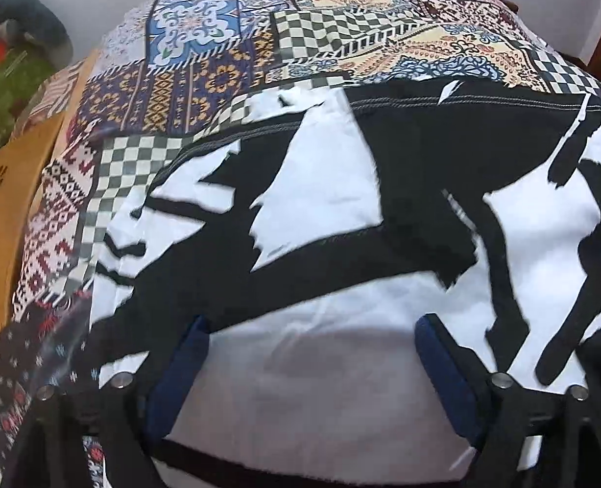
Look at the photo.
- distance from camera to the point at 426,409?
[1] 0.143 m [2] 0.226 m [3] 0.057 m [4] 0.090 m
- [4]
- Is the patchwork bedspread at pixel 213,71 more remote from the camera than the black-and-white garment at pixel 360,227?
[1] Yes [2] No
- [1]
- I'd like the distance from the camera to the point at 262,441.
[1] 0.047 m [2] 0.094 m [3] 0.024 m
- [2]
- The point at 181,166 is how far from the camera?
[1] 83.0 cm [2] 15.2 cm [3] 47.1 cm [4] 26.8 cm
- [2]
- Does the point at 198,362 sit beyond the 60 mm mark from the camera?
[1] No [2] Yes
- [2]
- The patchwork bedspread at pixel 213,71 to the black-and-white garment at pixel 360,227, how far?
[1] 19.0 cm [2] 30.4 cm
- [2]
